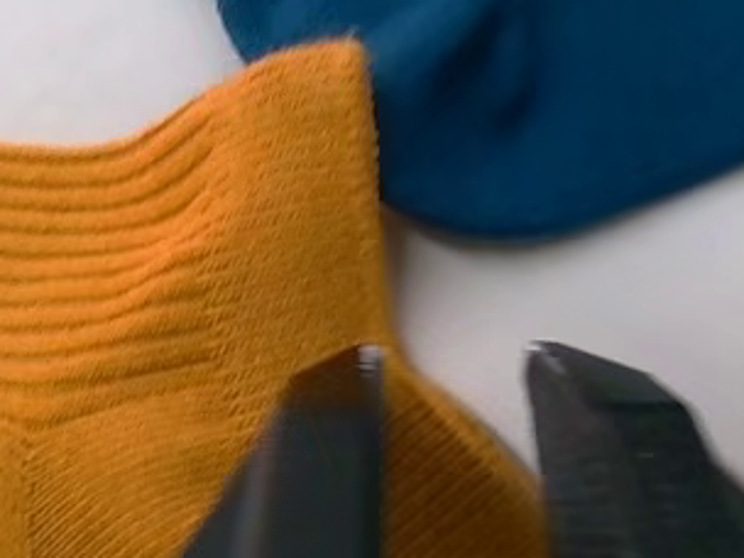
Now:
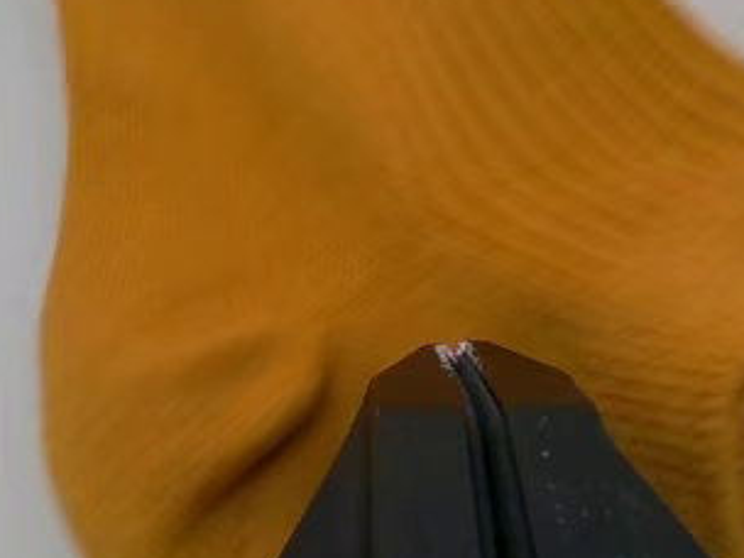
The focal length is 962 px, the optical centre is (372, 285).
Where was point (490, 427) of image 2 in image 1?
on the gripper
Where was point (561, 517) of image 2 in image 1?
on the gripper
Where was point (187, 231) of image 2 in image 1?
out of view
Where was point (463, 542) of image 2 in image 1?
on the gripper
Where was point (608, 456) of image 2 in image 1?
on the gripper
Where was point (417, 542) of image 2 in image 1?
on the gripper
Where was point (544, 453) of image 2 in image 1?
on the gripper
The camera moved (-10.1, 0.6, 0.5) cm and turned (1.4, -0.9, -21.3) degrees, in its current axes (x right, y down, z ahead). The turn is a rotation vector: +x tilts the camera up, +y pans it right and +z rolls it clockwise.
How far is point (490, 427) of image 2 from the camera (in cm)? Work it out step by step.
In image 1: it moves with the camera, so can't triangulate
Depth by eye ~ 7.6 cm
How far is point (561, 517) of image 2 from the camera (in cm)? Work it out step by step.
In image 1: it moves with the camera, so can't triangulate
Depth by eye ~ 6.6 cm
